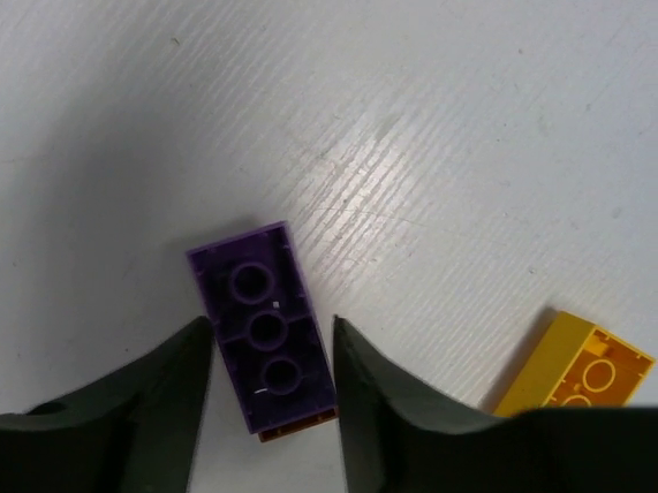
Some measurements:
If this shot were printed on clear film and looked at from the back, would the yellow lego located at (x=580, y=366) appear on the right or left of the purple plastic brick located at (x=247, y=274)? left
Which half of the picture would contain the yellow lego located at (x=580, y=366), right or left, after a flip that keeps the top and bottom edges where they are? left
